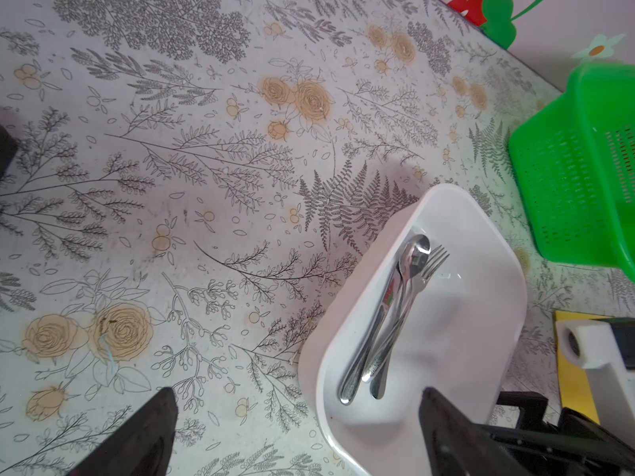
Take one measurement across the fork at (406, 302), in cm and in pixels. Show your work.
Actual size ~ 15.6 cm
Opposite edges: (361, 380), (441, 245)
Apparent size = sqrt((441 - 361)**2 + (380 - 245)**2) = 157 px
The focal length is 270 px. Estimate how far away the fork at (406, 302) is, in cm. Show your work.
Distance = focal length * actual size / apparent size = 270 * 15.6 / 157 = 26.8 cm
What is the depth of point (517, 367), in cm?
35.7
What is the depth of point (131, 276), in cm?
20.0
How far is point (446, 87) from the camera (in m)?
0.377
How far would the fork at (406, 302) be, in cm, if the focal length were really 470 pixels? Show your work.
Distance = focal length * actual size / apparent size = 470 * 15.6 / 157 = 46.7 cm
